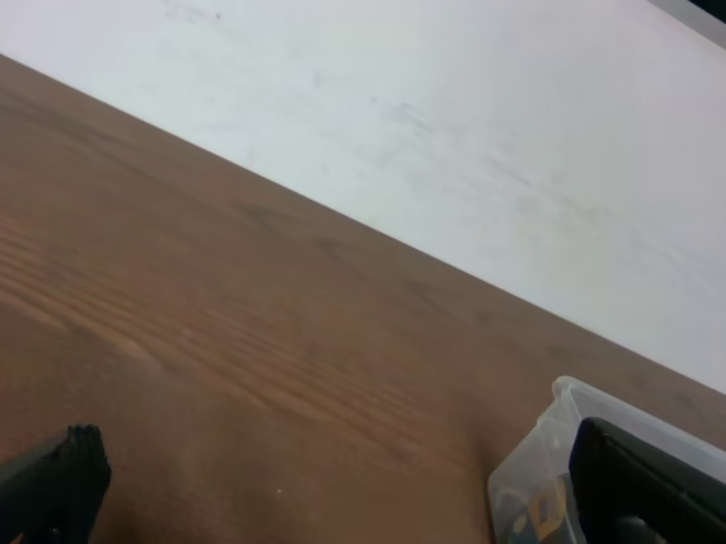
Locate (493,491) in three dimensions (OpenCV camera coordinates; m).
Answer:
(0.091, 0.154, 0.350)

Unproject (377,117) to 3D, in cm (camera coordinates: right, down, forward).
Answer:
(1.6, -18.0, 57.4)

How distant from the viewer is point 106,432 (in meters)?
0.250

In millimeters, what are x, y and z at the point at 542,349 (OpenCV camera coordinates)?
(210, 92, 595)

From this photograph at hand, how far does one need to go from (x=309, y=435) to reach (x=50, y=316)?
179mm

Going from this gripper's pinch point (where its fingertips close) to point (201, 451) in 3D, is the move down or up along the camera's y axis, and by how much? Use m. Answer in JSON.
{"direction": "down", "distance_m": 0.067}

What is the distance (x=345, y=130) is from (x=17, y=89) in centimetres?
35.3

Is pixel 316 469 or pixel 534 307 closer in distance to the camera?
pixel 316 469

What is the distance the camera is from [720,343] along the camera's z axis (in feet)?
2.411

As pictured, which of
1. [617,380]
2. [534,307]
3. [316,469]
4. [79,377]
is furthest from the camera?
[534,307]

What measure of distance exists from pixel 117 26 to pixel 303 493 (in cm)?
52.4

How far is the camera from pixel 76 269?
13.00 inches

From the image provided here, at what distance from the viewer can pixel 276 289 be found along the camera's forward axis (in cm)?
42.8

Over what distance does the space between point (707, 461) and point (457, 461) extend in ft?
0.545

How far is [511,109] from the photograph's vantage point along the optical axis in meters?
0.573

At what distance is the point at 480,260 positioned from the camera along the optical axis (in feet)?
2.180

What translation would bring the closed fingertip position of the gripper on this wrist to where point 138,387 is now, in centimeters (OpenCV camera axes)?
(-12.5, 3.5, 18.6)

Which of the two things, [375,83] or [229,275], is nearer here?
[229,275]

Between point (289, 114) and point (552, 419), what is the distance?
428mm

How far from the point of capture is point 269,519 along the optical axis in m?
0.259

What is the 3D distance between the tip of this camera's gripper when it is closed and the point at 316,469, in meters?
0.224

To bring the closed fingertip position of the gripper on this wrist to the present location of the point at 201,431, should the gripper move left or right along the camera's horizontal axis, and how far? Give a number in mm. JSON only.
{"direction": "left", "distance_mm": 86}

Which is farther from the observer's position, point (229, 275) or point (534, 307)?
point (534, 307)

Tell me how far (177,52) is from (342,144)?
0.212 m

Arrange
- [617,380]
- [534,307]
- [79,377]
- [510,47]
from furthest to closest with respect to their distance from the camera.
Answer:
[534,307]
[617,380]
[510,47]
[79,377]

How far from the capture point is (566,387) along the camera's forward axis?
323mm

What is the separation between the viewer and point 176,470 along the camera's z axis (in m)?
0.253
